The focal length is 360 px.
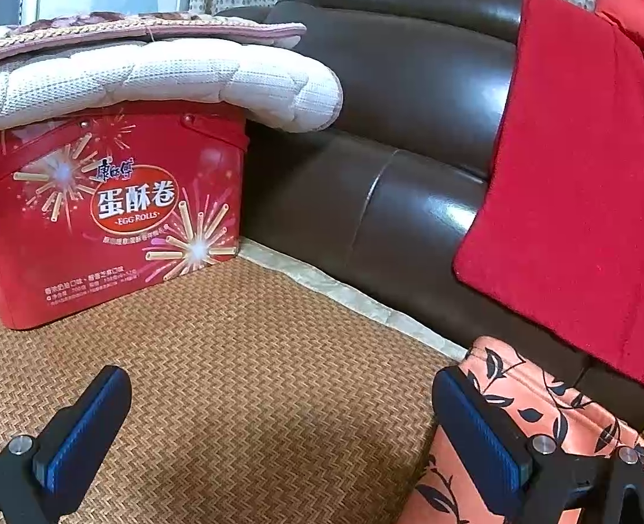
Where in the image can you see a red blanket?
(628, 215)

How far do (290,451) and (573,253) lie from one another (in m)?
0.39

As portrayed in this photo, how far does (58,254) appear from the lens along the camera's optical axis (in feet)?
0.85

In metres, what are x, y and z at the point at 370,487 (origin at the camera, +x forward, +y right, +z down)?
(0.210, 0.038, 0.155)

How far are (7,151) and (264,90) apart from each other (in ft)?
0.80

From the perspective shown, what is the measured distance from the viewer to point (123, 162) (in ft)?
0.93

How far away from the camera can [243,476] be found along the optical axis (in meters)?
0.20

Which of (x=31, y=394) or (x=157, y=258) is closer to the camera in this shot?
(x=31, y=394)

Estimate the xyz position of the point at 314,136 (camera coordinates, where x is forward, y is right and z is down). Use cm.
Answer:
(49.5, -0.8, -18.1)

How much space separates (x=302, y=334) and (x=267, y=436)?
0.12 meters

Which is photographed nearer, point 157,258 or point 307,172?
point 157,258

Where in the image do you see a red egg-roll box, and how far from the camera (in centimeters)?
(107, 220), 29.1 centimeters

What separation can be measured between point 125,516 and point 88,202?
261mm

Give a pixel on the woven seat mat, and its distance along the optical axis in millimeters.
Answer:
(234, 389), 265 millimeters

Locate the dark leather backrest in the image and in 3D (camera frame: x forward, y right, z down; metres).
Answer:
(396, 146), at (0.474, 0.107, -0.160)

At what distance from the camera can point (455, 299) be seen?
0.41 meters

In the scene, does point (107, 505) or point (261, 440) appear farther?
point (261, 440)

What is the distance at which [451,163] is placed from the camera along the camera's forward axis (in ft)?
1.46

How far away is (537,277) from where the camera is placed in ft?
1.23

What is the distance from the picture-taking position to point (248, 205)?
1.712ft

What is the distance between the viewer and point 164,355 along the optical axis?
0.28 m
